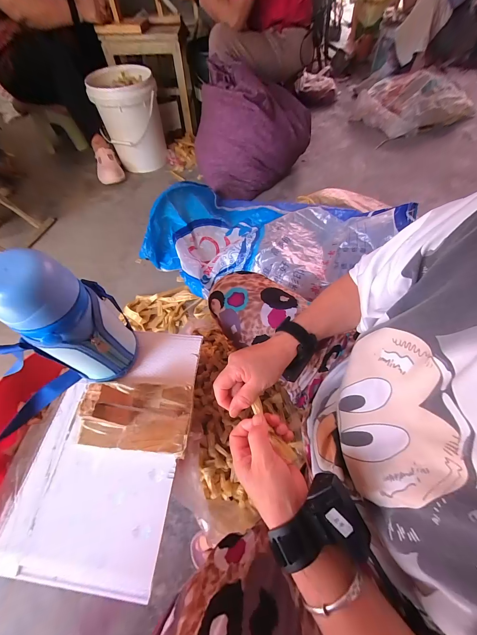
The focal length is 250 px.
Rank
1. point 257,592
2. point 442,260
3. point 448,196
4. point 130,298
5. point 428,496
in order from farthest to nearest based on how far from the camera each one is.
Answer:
point 448,196 → point 130,298 → point 257,592 → point 442,260 → point 428,496

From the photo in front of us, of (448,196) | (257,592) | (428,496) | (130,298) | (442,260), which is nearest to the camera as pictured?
(428,496)

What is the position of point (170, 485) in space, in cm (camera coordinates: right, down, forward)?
(-8.5, 20.8, 31.6)

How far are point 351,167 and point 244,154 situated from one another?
1.985 ft

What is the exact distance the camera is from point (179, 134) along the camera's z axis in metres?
1.361

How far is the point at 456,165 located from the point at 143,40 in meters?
1.539

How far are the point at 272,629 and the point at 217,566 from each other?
0.264ft

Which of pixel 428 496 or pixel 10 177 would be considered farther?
pixel 10 177

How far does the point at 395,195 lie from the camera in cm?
122.3

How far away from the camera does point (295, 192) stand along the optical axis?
1241 millimetres

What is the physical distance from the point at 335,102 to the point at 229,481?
87.51 inches

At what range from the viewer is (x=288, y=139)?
1088mm

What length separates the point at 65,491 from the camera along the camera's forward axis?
1.045 feet

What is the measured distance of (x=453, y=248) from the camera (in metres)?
0.233

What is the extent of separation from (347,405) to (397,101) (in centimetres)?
185.0

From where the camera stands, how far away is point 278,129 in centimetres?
101.4

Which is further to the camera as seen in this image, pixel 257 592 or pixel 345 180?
pixel 345 180

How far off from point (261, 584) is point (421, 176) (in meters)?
1.630

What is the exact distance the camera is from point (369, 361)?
1.000ft

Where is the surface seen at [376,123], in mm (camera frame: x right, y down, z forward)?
(782, -1105, 1446)

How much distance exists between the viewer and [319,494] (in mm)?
240

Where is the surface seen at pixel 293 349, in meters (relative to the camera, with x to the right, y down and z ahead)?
(0.076, 0.044, 0.347)
